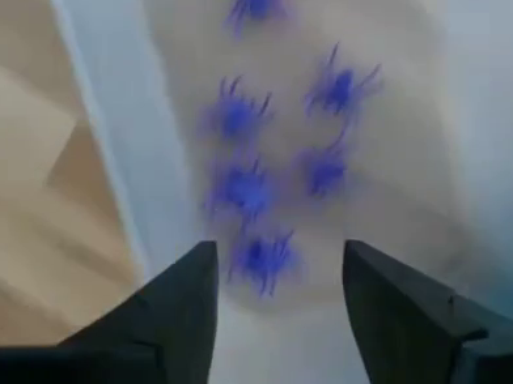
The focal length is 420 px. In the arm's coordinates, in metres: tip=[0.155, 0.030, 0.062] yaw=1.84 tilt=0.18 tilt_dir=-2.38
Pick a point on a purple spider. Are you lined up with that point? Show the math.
Purple spider: at (236, 118)
Where the gripper would land: (288, 193)
Gap right in the picture ≈ -0.022 m
Gap up in the picture ≈ 0.032 m
Picture right, in the arm's axes = (cos(yaw), sin(yaw)) = (cos(1.84), sin(1.84)) = (-0.266, 0.964)
Picture up, in the arm's axes = (-sin(yaw), cos(yaw)) = (-0.964, -0.266)
Move = gap right · picture right + gap up · picture up = -0.022 · (-0.266, 0.964) + 0.032 · (-0.964, -0.266) = (-0.025, -0.030) m
New position = tip + move = (0.155, 0.030) + (-0.025, -0.030) = (0.130, 0.000) m
Distance to move = √((-0.025)² + (-0.030)²) = 0.039 m
Lined up (within 0.02 m)? 0.039 ≥ 0.02, so no
